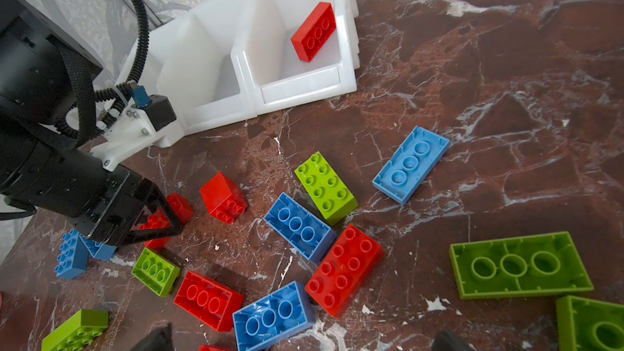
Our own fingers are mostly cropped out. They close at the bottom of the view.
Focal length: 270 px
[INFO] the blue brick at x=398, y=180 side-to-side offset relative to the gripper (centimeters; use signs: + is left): -9.1
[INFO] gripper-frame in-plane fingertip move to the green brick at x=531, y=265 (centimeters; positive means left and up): [-14.5, -2.4]
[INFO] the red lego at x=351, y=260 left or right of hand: right
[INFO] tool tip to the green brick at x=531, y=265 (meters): 0.160
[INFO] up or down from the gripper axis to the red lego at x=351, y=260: down
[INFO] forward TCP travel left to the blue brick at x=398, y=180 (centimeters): 14.9
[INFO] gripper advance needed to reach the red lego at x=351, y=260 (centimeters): 10.0
